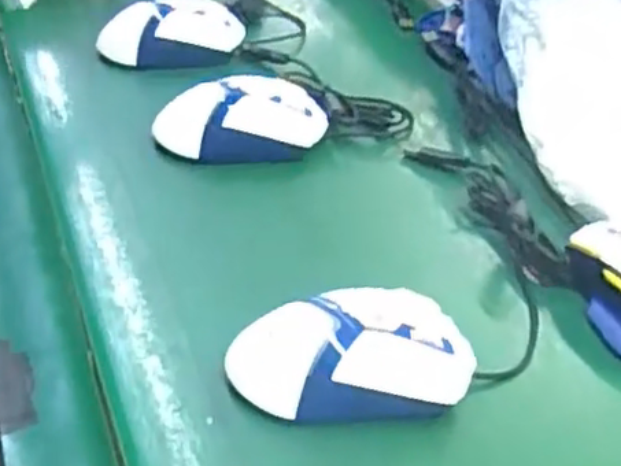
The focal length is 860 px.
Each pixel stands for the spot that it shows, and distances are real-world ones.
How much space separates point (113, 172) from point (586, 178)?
340 mm

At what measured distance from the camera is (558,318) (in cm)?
53.4

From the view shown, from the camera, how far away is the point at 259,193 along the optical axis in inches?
25.43

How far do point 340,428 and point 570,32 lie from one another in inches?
15.67

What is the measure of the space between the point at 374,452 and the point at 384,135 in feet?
1.061

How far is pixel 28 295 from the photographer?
0.503m

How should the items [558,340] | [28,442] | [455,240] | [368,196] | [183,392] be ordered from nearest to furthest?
[28,442] < [183,392] < [558,340] < [455,240] < [368,196]

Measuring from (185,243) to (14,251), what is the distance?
0.470ft

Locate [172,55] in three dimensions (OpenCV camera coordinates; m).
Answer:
(-0.126, -0.161, 0.772)

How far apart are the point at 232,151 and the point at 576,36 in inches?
11.01

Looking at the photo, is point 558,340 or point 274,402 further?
point 558,340

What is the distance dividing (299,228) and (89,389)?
243 millimetres

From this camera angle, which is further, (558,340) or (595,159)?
(595,159)

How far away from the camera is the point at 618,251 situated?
528mm

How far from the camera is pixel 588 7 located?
27.72 inches

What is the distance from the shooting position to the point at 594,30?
686 mm

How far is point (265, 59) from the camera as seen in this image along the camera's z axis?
2.525ft

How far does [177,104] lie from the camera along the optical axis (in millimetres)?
643

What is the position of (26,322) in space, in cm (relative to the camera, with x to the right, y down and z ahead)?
(-16.3, 5.2, 48.1)

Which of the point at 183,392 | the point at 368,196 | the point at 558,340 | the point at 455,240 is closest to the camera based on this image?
the point at 183,392

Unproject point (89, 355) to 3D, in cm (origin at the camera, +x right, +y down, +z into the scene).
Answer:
(-12.1, 6.7, 46.3)

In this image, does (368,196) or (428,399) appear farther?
(368,196)

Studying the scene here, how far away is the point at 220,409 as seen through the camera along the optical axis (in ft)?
1.461
